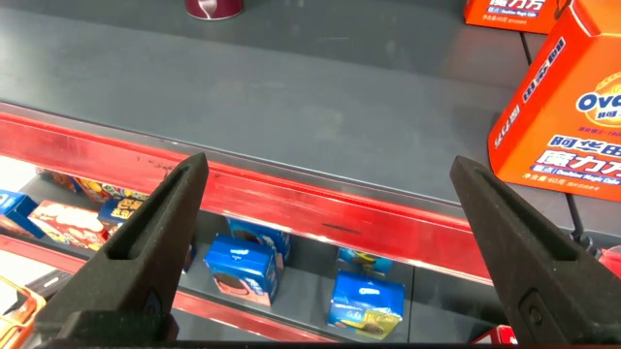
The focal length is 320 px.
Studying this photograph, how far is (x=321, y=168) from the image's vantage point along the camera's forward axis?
18.5cm

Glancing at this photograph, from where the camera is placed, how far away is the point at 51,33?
0.923 ft

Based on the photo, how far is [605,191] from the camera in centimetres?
17.2

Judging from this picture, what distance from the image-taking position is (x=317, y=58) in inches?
10.29

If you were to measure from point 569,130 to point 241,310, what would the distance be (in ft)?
1.53

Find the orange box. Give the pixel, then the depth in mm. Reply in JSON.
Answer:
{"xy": [572, 107], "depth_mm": 141}

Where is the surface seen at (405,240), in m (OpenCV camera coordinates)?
(0.052, 0.037, 0.178)

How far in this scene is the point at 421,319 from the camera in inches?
18.77

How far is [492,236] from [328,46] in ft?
0.73

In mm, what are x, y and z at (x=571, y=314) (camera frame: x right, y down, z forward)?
(54, 30, 67)

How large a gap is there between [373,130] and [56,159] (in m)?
0.22

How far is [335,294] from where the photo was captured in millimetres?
387

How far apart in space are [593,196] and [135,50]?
33.5cm

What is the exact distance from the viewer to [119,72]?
0.24 m

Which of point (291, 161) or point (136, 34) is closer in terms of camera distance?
point (291, 161)

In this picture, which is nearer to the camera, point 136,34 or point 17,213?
point 136,34

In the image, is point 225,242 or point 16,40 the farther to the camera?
point 225,242

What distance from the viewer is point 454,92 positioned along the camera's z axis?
236 millimetres
